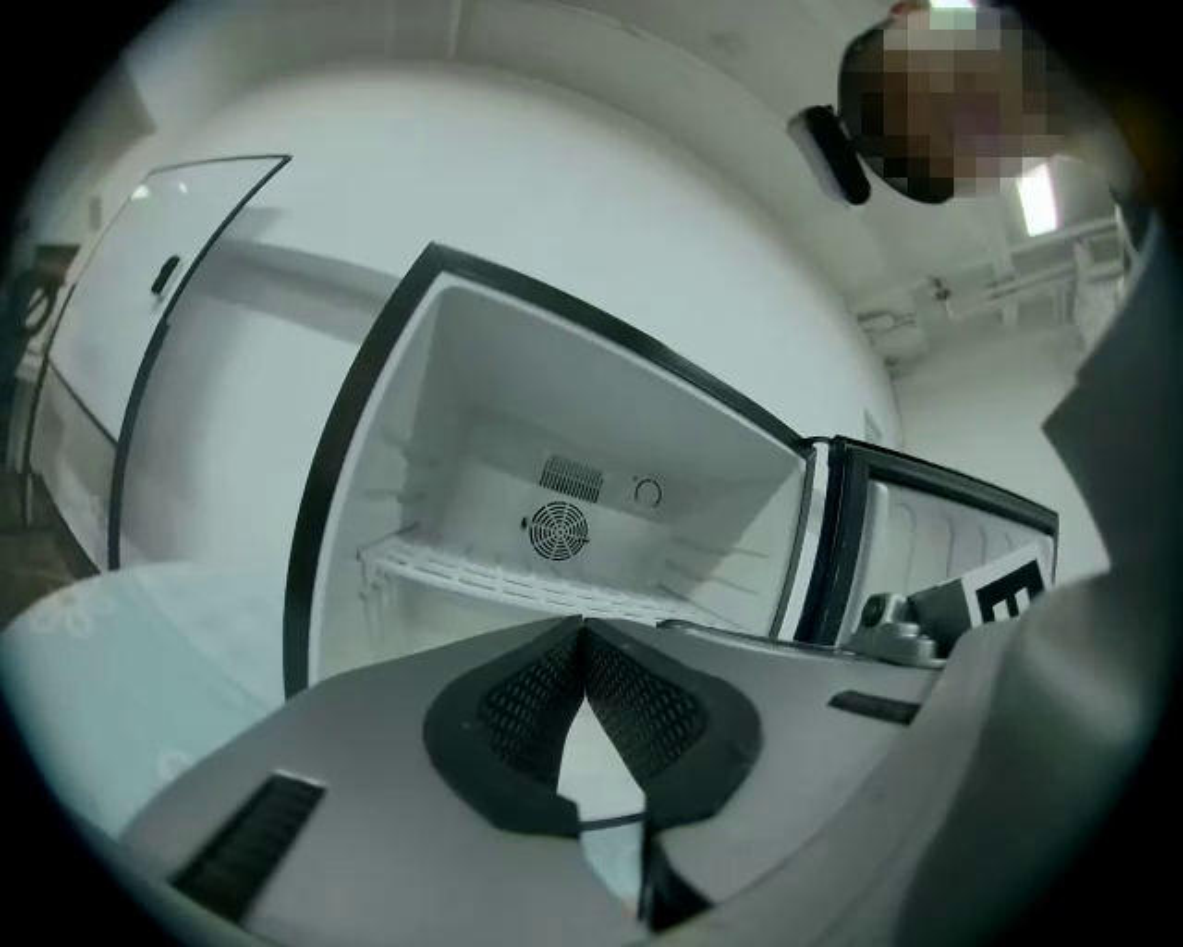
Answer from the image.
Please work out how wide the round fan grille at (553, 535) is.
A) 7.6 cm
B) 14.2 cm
A
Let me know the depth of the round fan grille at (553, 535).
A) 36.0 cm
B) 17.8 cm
A
